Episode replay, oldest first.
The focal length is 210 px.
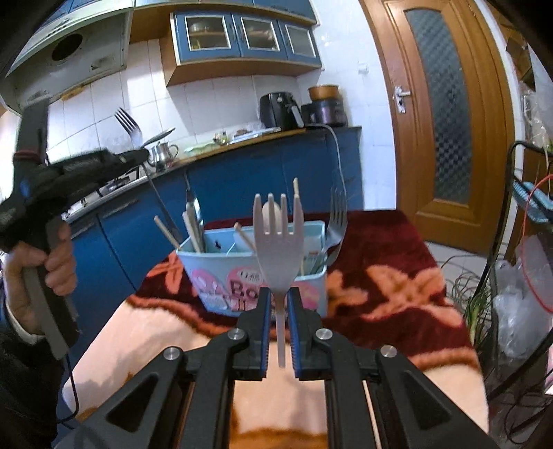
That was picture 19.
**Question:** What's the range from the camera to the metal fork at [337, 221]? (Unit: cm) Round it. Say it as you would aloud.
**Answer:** Twenty-two centimetres.

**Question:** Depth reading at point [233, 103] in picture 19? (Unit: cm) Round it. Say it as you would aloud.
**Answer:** One hundred twenty-two centimetres.

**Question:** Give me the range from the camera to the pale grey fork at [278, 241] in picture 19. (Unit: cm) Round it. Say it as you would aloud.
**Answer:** Fourteen centimetres.

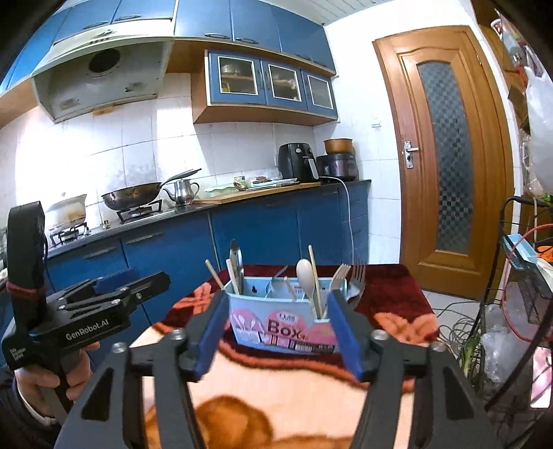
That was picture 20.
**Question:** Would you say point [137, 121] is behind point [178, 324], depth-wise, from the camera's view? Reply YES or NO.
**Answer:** YES.

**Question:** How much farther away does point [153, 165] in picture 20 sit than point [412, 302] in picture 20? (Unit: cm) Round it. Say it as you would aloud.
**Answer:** Seventy-one centimetres.

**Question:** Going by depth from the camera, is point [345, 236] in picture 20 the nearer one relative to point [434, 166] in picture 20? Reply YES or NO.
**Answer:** NO.

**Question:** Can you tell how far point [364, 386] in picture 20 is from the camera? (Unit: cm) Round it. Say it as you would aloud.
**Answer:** Twenty-two centimetres.

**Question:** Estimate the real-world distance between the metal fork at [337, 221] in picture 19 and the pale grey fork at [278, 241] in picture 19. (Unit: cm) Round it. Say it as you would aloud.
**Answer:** Eleven centimetres.

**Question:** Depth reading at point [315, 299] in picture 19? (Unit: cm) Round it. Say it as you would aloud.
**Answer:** Twenty-four centimetres.

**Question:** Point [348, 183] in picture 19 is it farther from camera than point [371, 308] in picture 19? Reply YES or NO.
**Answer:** YES.

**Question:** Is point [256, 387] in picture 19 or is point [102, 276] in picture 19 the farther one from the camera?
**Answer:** Point [102, 276] in picture 19.

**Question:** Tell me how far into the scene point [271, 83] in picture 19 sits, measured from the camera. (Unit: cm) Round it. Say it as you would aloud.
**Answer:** One hundred thirty-three centimetres.

